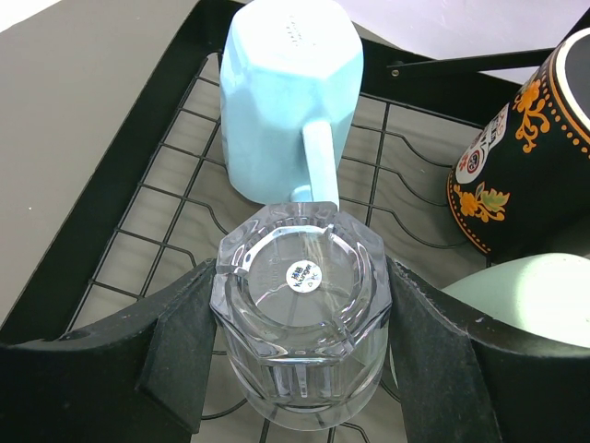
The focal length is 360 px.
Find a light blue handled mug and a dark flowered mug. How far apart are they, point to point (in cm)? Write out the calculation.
Light blue handled mug: at (291, 65), depth ≈ 15.9 cm
Dark flowered mug: at (519, 184), depth ≈ 19.6 cm
Gap in the image plane ≈ 13.3 cm
Depth gap = 19.6 - 15.9 = 3.7 cm
Distance = √(gap in the image plane² + depth gap²) = √(13.3² + 3.7²) = 13.8 cm
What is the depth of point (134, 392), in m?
0.07
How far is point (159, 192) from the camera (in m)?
0.25
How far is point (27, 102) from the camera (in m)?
0.29
